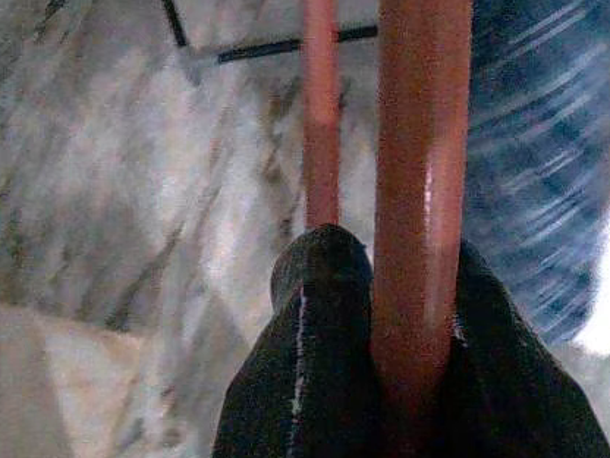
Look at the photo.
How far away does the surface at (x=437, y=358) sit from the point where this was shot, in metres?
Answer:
around 0.063 metres
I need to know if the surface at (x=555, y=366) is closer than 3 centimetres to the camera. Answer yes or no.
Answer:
no
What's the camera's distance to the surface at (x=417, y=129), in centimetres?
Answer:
around 6.1 centimetres
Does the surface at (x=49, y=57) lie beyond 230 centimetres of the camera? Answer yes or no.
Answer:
no
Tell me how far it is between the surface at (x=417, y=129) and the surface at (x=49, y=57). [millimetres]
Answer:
around 1028 millimetres
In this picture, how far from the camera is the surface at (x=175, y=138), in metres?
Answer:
around 0.883 metres
